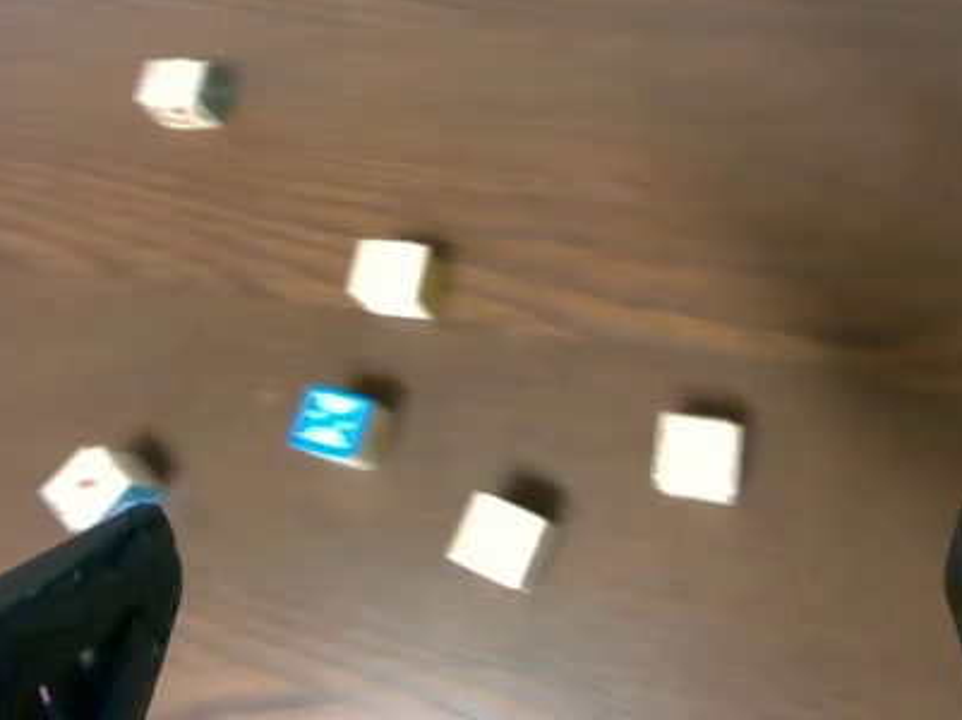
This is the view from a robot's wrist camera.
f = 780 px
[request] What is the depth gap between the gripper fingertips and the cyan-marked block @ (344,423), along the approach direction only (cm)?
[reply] Only counting the approach direction, the cyan-marked block @ (344,423) is forward of the fingertip plane by 22.4 cm.
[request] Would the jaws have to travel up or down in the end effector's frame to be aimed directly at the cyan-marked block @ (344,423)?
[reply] For pointing at the cyan-marked block @ (344,423), the required vertical shift in the tool frame is down.
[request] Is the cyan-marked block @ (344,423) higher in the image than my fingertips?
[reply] Yes.
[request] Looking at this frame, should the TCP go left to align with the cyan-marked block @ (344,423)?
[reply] Yes
